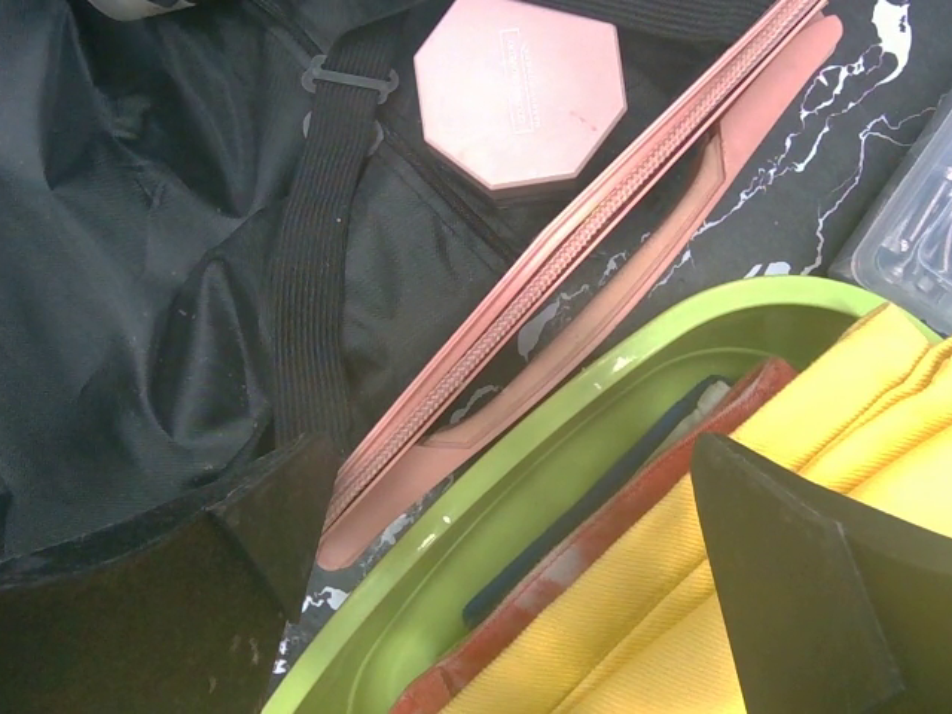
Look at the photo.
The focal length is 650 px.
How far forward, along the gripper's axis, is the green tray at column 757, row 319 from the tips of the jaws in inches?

2.3

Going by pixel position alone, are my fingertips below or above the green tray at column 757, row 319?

below

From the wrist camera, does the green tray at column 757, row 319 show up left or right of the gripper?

right

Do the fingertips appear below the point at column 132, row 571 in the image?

no

